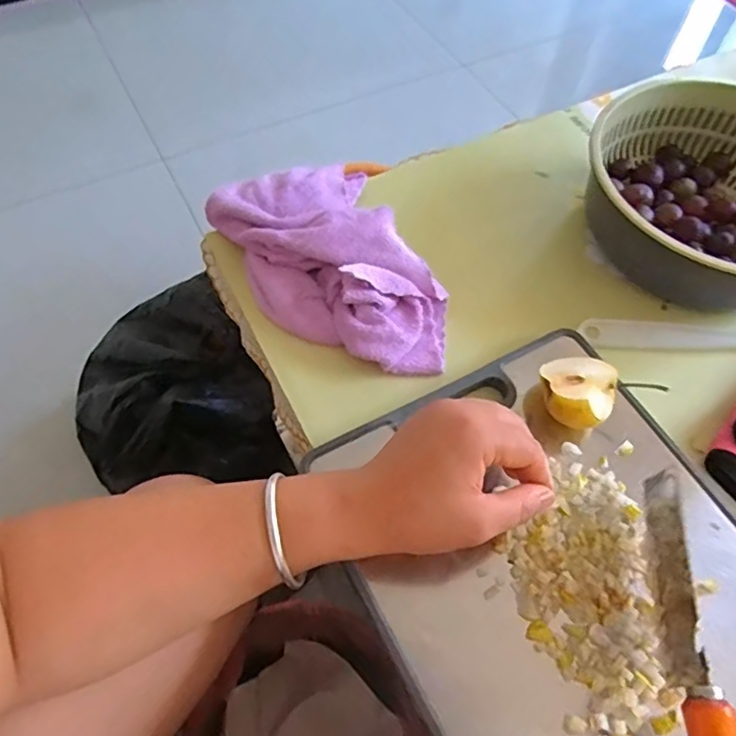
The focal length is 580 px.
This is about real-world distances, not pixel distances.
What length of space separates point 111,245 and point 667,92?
1.163 meters

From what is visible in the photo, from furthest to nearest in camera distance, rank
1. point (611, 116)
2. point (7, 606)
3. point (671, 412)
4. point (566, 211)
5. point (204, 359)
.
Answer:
1. point (204, 359)
2. point (566, 211)
3. point (611, 116)
4. point (671, 412)
5. point (7, 606)

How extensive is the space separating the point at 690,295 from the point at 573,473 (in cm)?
20.2

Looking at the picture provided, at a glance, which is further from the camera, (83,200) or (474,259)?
(83,200)

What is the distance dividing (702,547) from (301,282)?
0.393 meters

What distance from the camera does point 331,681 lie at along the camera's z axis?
2.034ft

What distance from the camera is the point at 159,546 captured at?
1.009ft

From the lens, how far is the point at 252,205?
1.594ft

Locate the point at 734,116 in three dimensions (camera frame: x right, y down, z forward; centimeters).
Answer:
(33.8, -23.2, 53.0)

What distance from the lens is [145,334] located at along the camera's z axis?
0.851 metres

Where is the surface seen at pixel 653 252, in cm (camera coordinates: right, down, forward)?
(23.2, -9.3, 46.7)

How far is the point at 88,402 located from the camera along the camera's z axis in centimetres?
84.9

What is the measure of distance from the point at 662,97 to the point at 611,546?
1.370ft

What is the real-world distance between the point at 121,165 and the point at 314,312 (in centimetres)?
99.1

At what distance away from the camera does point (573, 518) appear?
37.4 centimetres

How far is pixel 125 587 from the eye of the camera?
1.005ft

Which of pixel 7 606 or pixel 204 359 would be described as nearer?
pixel 7 606

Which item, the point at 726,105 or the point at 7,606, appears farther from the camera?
the point at 726,105

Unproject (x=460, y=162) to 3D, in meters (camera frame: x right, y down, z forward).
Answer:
(0.091, -0.203, 0.567)

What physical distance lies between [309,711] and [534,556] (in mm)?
362

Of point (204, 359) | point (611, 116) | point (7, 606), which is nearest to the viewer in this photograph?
point (7, 606)

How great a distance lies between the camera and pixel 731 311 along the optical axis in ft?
1.576

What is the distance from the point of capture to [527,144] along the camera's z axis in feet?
1.919
